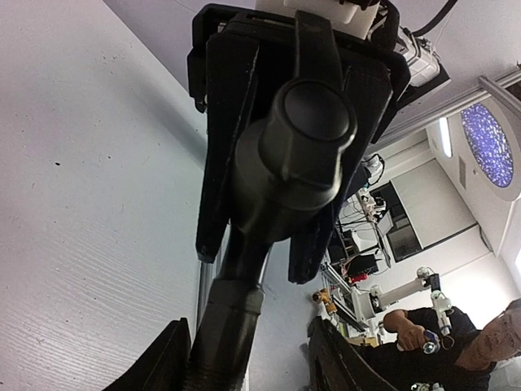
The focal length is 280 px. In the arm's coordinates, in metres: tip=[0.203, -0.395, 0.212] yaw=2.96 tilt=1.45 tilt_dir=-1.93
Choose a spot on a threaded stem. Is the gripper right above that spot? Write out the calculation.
Threaded stem: pixel (219, 351)
Going straight down, the gripper lands at: (58, 358)
Offset right in the image ≈ -0.013 m (as if seen from straight overhead; perspective puts the point's pixel right of the landing spot)
Offset up in the image ≈ -0.012 m (as if seen from straight overhead; perspective puts the point's pixel above the landing spot)
Image right, in the arm's axes = (cos(yaw), sin(yaw)) = (cos(2.96), sin(2.96)) = (-0.984, 0.181)
Image up, in the arm's axes = (-sin(yaw), cos(yaw)) = (-0.181, -0.984)
Move = offset right × image right + offset up × image up = -0.013 × (-0.984, 0.181) + (-0.012) × (-0.181, -0.984) = (0.015, 0.009) m
Target = tip + move = (0.203, -0.395) + (0.015, 0.009) = (0.218, -0.386) m
Length of the move = √(0.015² + 0.009²) = 0.017 m
Lined up (within 0.02 m)? 0.017 < 0.02, so yes
